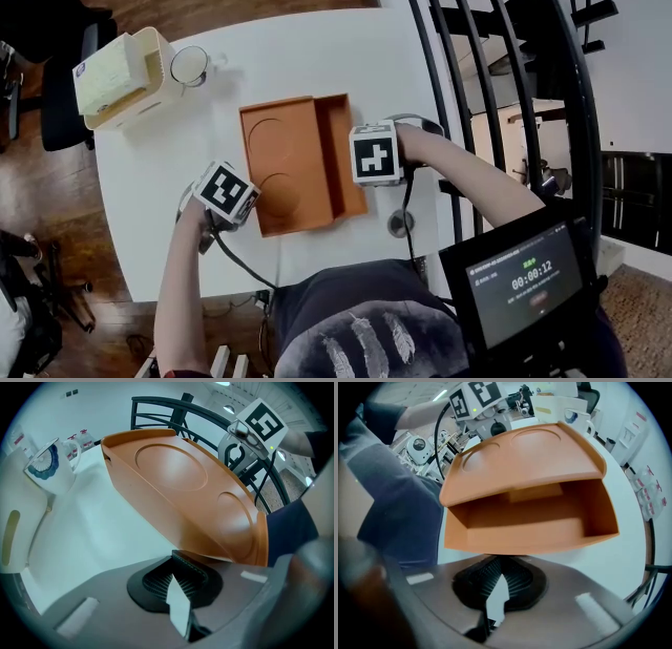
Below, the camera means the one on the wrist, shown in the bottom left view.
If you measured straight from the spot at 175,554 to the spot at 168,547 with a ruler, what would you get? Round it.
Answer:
2 centimeters
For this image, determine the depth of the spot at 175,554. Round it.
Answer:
9 centimeters
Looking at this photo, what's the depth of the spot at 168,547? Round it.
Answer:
11 centimeters
